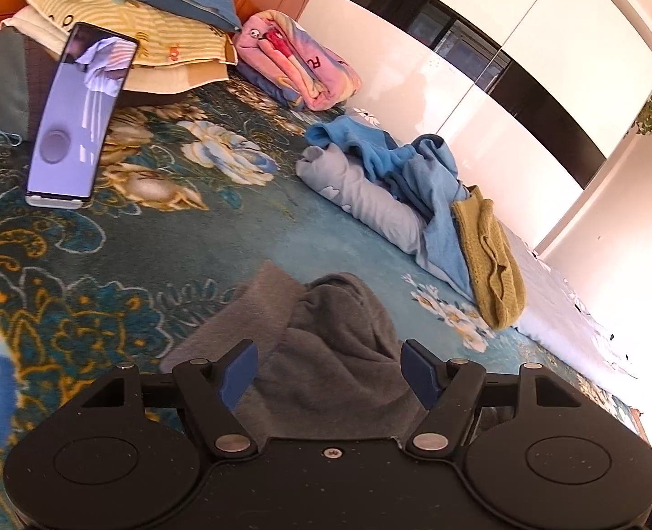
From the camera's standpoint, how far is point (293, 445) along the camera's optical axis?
0.198ft

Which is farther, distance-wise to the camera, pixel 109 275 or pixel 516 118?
pixel 516 118

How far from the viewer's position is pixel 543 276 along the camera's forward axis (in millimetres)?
1037

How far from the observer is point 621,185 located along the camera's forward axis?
2.48 m

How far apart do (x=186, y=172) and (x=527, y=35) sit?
200.3cm

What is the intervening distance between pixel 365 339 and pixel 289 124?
0.76m

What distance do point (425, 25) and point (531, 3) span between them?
705 millimetres

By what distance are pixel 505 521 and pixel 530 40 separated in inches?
85.98

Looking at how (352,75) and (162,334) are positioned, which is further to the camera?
(352,75)

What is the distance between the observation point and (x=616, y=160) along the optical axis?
8.456ft

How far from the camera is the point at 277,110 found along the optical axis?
888mm

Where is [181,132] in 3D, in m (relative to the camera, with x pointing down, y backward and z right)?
(-0.217, -0.490, -0.239)

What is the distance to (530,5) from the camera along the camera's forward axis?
48.38 inches

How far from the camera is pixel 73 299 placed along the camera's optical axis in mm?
197

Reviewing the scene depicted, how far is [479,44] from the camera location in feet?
4.71

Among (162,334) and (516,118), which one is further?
(516,118)

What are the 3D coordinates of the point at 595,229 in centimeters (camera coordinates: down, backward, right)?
(-36.7, -267.3, 278.9)

